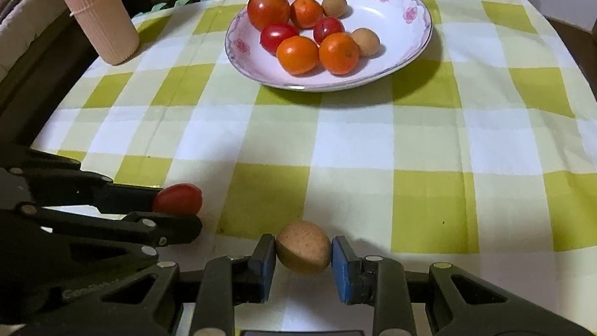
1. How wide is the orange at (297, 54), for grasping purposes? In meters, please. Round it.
Around 0.03 m, I'd say.
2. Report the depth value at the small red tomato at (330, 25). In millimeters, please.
Looks like 246 mm.
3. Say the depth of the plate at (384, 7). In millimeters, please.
It's 273 mm away.
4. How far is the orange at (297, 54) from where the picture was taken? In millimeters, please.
It's 232 mm away.
